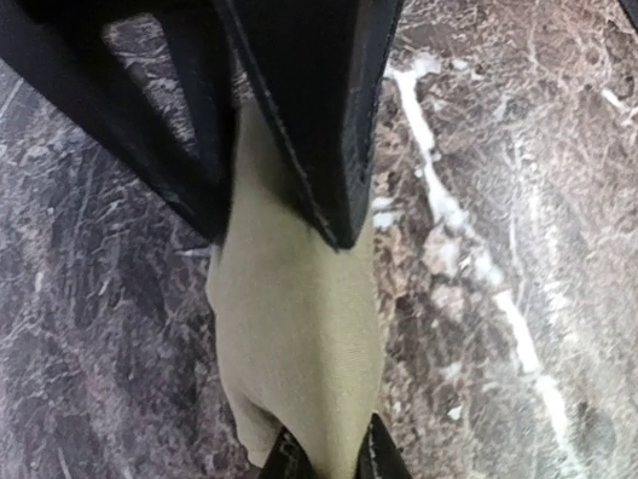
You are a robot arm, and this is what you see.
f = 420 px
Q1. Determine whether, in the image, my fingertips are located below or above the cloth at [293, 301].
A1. below

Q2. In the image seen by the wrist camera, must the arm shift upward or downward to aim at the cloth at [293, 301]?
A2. up

